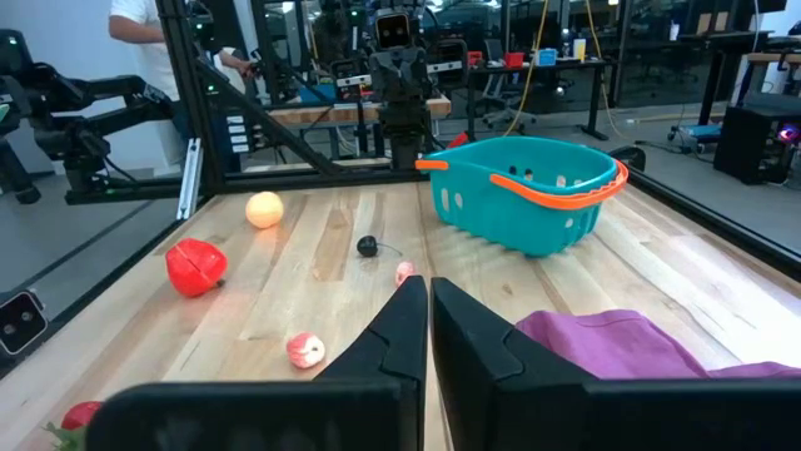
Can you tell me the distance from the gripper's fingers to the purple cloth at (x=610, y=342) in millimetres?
around 268 millimetres
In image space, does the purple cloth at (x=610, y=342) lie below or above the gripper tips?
below
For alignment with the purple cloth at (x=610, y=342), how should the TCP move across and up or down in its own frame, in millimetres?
right by 153 millimetres, then down by 142 millimetres
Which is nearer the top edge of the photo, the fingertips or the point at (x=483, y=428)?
the fingertips
